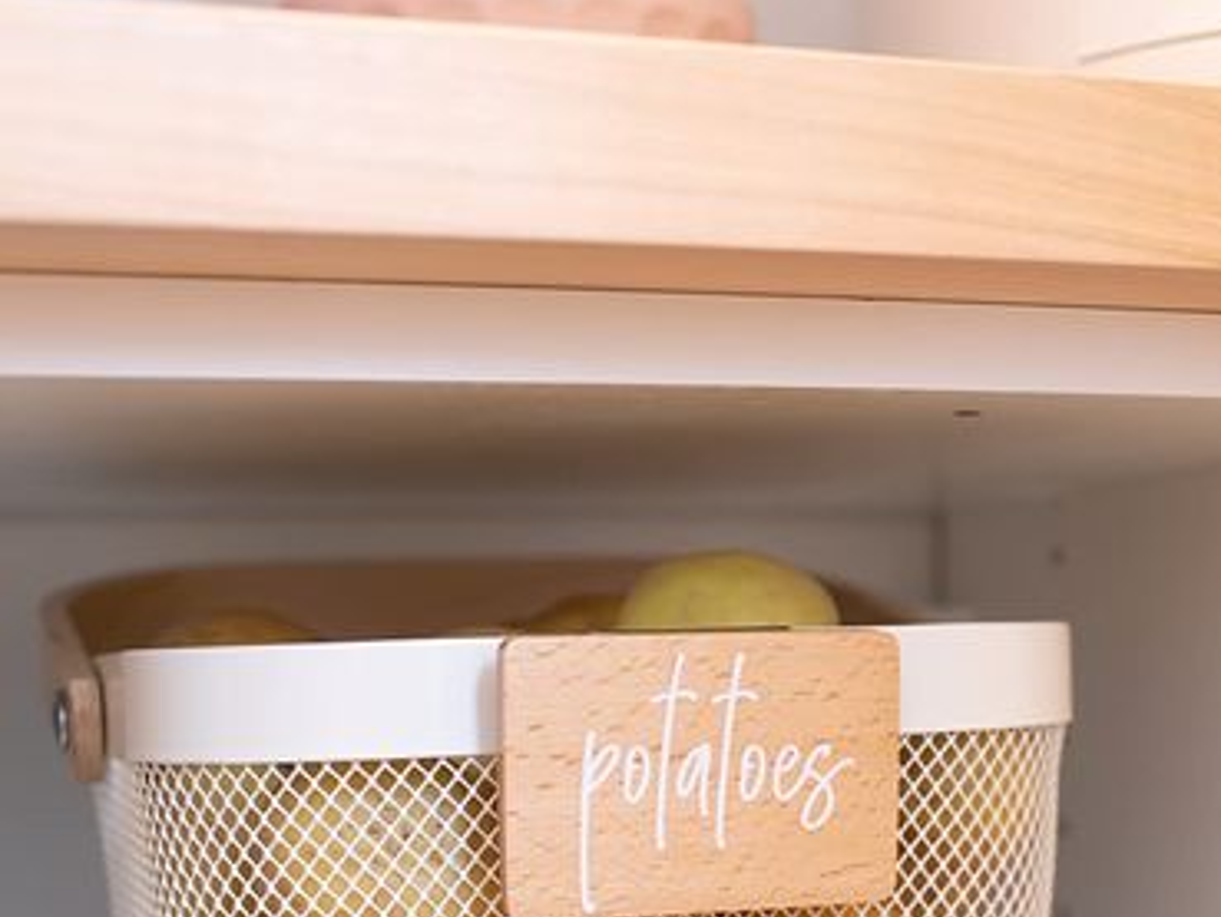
**Question:** How much distance separates the camera from the wooden label tag seen at x=699, y=772? No need to be exact.
**Answer:** 0.91 m

**Question:** For point x=1182, y=756 and point x=742, y=859, how much farther from the camera is the first? No need to be exact.
**Answer:** 0.28 m

**Question:** What's the z-distance of point x=428, y=312 from the camera? No need to be exact.
**Answer:** 0.87 m

**Question:** Can you tell how far point x=24, y=160 is from the camera? No need to be exact.
**Answer:** 0.79 m

